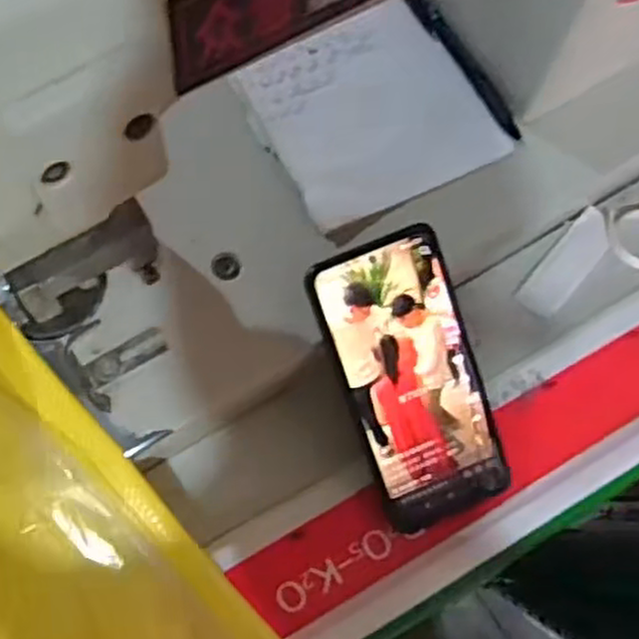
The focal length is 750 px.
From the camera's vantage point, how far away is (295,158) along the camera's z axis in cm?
47.5

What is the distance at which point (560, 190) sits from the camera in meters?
0.520

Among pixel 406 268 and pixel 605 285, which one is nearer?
pixel 406 268

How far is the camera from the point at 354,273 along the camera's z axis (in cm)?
43.0

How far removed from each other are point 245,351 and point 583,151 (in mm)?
250

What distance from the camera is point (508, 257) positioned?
1.703 feet

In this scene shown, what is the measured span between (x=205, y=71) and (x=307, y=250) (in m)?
0.185

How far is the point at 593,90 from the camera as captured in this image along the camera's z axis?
0.494m

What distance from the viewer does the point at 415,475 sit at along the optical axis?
17.42 inches

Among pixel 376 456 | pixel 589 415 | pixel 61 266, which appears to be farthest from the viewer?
pixel 589 415

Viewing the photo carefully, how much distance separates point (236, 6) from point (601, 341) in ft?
1.128

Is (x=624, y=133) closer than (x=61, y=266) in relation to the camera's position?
No

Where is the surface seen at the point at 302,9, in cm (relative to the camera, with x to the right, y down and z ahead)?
(-0.9, -10.8, 28.9)

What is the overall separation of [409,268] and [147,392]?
0.162 metres

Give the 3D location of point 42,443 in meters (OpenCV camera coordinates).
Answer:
(-0.153, 0.068, 0.390)

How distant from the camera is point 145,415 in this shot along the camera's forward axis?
0.410m

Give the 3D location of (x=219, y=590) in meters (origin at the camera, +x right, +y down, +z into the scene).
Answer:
(-0.056, 0.153, 0.400)

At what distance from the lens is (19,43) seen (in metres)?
0.225

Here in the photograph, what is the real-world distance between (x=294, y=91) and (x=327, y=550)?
0.282m

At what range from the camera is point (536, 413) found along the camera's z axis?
48.9 centimetres

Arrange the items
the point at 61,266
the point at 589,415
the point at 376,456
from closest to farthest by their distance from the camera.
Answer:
the point at 61,266 → the point at 376,456 → the point at 589,415

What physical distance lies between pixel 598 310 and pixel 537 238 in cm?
6.1
